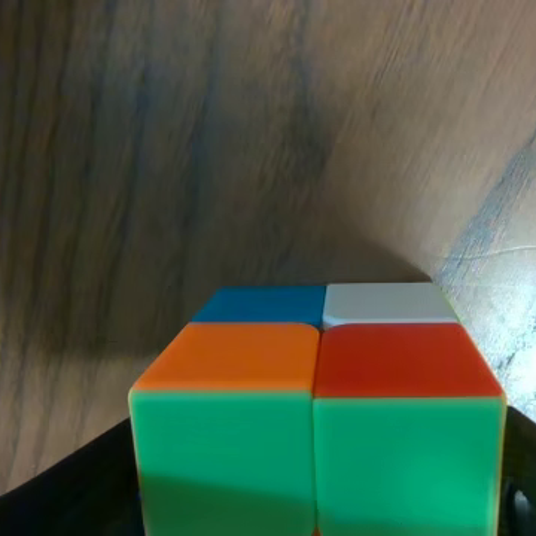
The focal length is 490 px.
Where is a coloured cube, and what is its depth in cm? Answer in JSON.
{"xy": [221, 395], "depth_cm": 6.4}
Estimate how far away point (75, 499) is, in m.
0.063
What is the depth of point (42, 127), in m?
0.104
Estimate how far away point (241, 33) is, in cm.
9.7
